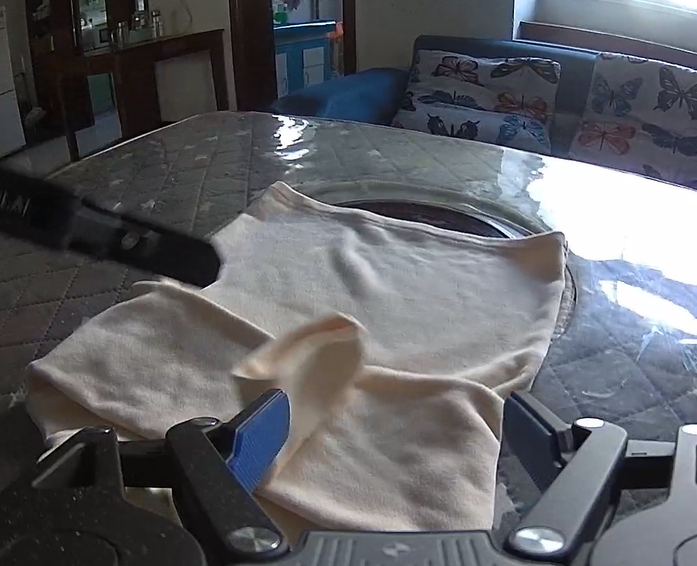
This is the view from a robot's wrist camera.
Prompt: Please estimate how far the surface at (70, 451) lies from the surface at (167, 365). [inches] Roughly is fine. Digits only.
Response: 8

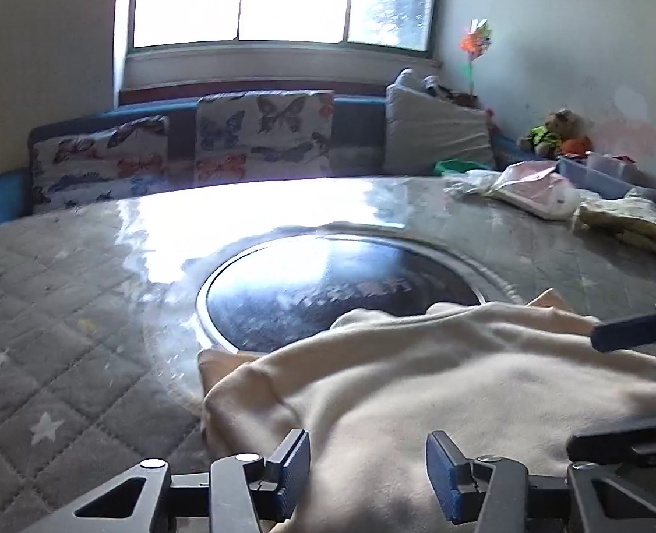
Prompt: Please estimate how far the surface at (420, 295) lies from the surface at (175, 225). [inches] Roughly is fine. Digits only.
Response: 11

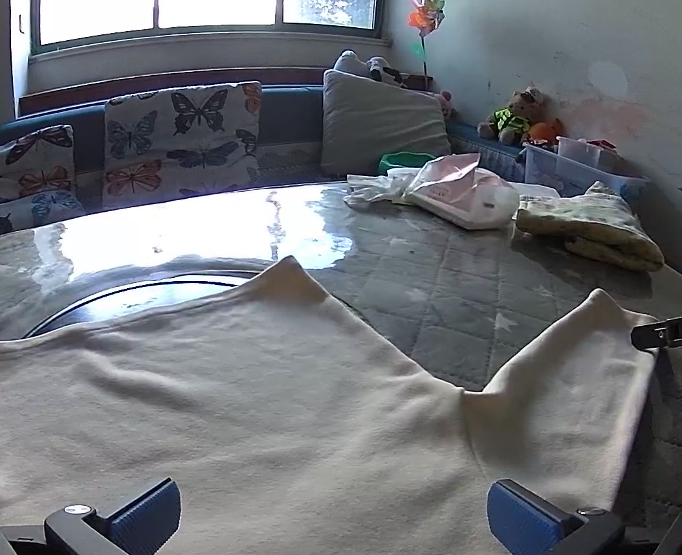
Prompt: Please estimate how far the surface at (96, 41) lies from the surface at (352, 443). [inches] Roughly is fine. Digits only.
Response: 105

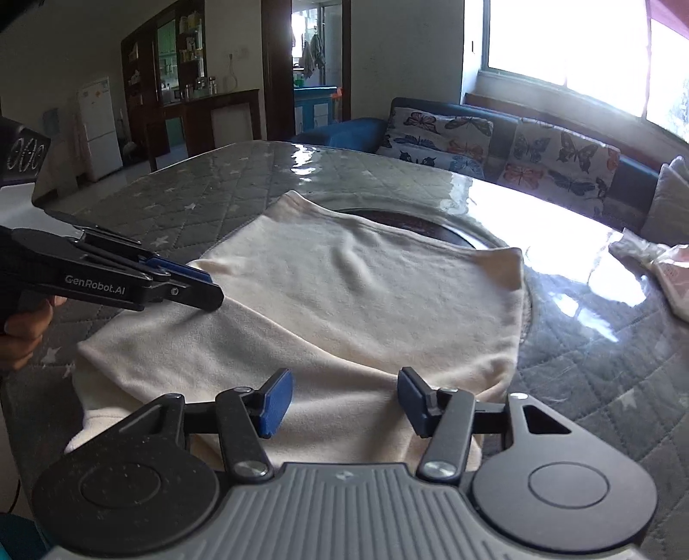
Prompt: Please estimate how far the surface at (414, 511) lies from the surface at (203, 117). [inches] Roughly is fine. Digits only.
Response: 129

